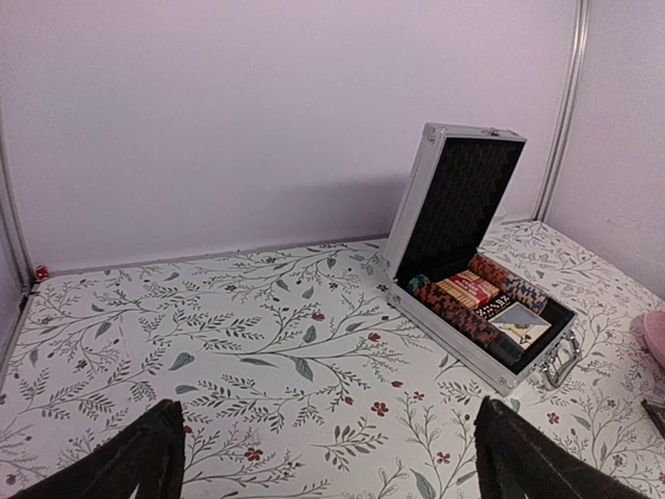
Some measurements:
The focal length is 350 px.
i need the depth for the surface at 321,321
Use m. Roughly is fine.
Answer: Roughly 0.43 m.
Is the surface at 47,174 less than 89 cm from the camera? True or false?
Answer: true
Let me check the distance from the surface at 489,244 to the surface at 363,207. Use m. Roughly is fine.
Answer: That's roughly 0.27 m.
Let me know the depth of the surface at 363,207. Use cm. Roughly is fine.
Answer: It's 64 cm away.
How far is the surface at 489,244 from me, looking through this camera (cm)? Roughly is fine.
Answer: About 67 cm from the camera.
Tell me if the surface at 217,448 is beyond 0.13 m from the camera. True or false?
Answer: true
